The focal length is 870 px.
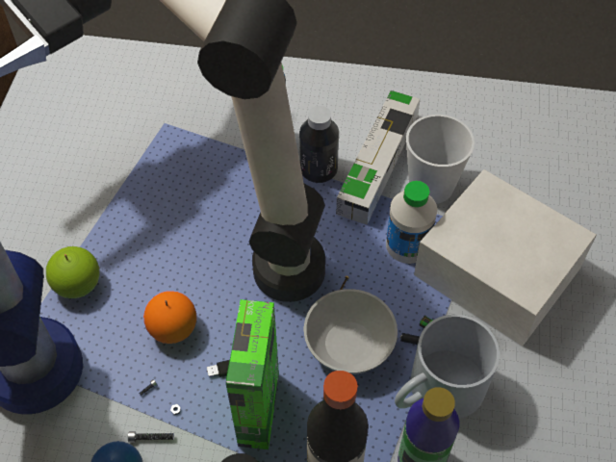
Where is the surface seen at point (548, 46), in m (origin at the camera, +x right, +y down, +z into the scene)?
(0.615, -0.472, 2.228)

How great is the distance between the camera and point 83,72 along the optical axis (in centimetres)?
130.7

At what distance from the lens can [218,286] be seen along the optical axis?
1096 mm

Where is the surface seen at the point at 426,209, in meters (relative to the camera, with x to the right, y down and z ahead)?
(0.143, -0.026, 1.043)

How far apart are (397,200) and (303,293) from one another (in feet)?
0.53

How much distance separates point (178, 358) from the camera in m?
1.04

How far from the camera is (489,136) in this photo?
123.5 cm

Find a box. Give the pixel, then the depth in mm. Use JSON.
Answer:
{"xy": [502, 255], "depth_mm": 1028}

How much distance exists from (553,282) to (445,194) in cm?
20.8

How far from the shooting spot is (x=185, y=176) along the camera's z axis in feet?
3.92

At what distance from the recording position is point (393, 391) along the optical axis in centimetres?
101.5

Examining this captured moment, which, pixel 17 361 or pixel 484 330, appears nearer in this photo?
pixel 17 361

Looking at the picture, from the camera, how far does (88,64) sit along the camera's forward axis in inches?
51.85

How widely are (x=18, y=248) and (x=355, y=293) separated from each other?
1.457ft

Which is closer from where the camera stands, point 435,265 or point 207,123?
point 435,265

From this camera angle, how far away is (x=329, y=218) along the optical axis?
3.785 feet

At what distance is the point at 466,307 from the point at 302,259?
223 millimetres

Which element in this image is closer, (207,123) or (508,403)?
(508,403)
